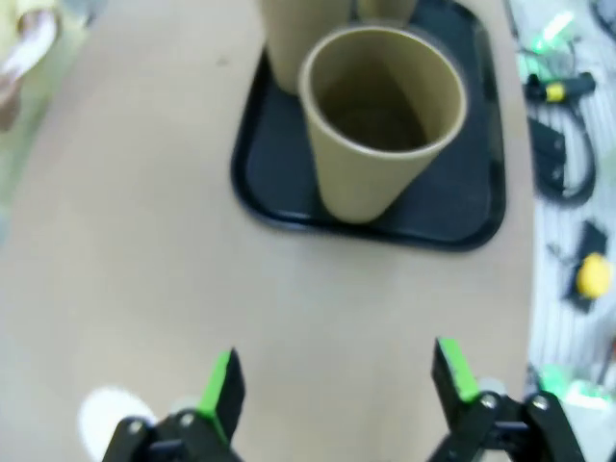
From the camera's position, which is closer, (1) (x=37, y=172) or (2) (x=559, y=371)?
(1) (x=37, y=172)

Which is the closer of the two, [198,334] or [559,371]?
[198,334]

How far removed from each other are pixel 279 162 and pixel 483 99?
238 millimetres

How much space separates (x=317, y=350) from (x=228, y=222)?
138 millimetres

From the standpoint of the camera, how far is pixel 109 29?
1.245 feet

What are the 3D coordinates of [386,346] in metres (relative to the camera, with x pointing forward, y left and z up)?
(0.289, -0.069, -0.095)

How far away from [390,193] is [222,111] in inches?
8.37

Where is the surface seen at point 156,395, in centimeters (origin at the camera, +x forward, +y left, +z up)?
(28.2, 13.8, -14.5)

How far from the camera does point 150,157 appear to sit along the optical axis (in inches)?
13.09

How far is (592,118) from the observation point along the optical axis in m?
0.499

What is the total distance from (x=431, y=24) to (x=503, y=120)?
0.153 meters

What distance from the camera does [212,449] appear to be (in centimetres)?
7.5

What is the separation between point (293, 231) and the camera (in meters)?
0.313

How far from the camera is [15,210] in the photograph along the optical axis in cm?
32.7

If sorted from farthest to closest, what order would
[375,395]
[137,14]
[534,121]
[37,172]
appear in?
[534,121]
[137,14]
[37,172]
[375,395]

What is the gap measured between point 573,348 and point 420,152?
47.9cm

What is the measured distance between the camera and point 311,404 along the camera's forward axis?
0.279 m

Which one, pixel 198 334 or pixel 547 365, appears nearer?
pixel 198 334

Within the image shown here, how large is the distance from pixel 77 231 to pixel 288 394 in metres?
0.268

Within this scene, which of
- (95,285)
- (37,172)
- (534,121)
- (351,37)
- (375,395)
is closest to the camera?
(351,37)

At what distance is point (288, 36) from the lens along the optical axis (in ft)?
0.817

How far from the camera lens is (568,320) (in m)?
0.419

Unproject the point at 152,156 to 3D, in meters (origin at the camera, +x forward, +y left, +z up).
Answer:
(0.333, 0.158, 0.082)
